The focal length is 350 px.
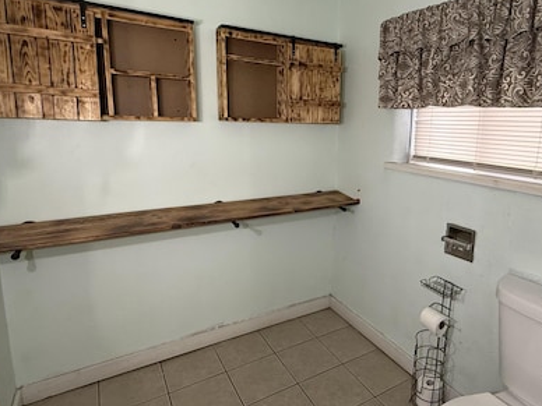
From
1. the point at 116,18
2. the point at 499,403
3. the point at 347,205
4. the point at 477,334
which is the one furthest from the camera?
the point at 347,205

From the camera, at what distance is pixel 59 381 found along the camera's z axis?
216cm

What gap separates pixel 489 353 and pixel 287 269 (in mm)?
1412

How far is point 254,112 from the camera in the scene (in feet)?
7.30

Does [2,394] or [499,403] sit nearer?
[499,403]

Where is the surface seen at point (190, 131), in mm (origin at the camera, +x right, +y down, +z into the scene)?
(-431, -422, 2150)

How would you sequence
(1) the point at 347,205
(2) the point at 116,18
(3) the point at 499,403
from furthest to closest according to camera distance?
(1) the point at 347,205 → (2) the point at 116,18 → (3) the point at 499,403

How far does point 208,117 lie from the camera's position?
217cm

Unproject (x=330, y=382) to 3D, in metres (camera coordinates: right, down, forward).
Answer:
(0.36, 1.02, 2.04)

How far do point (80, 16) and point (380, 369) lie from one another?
2.44m

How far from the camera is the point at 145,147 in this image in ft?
6.82

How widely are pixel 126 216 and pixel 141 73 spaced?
2.48ft

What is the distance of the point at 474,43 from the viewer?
1346mm

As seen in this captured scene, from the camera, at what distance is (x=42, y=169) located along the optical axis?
1931mm

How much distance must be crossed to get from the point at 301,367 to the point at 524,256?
56.9 inches

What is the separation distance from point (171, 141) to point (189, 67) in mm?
423

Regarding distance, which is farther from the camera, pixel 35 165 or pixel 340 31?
pixel 340 31

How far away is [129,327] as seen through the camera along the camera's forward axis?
225cm

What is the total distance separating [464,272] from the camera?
1.60 m

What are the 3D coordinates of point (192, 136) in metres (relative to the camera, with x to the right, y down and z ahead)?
(-0.42, -0.40, 2.16)

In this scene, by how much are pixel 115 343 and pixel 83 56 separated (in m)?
1.54

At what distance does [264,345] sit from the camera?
95.5 inches

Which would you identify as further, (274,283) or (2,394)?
(274,283)
